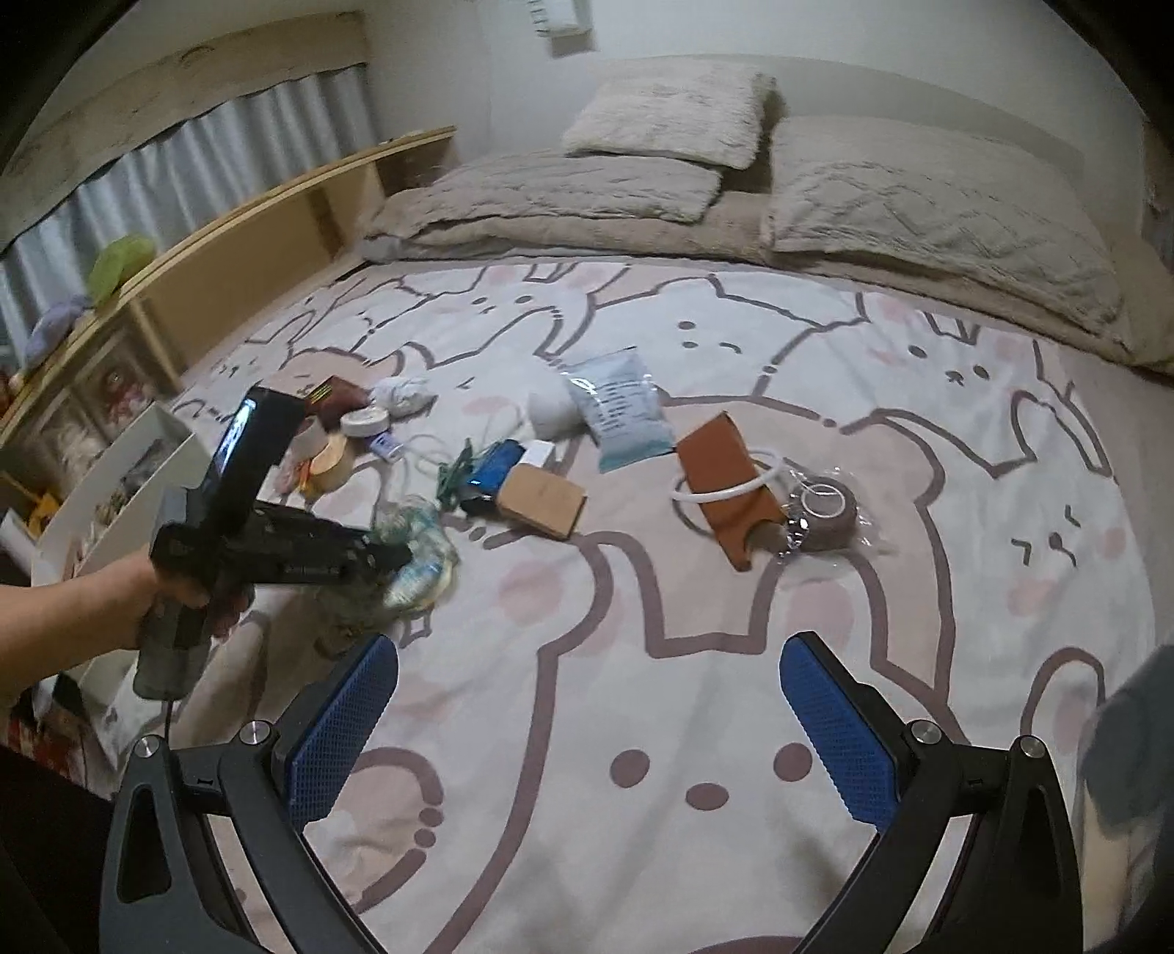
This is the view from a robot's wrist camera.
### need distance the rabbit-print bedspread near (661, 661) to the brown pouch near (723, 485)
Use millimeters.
I'd say 121 millimeters.

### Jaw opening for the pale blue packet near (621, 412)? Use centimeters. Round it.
I'd say 7 centimeters.

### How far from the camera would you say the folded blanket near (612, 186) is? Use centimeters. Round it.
It's about 66 centimeters away.

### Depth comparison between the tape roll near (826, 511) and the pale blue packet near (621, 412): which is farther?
The more distant is the pale blue packet.

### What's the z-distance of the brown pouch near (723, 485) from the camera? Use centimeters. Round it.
The brown pouch near (723, 485) sits about 29 centimeters away.

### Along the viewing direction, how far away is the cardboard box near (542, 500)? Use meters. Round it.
I'd estimate 0.31 meters.

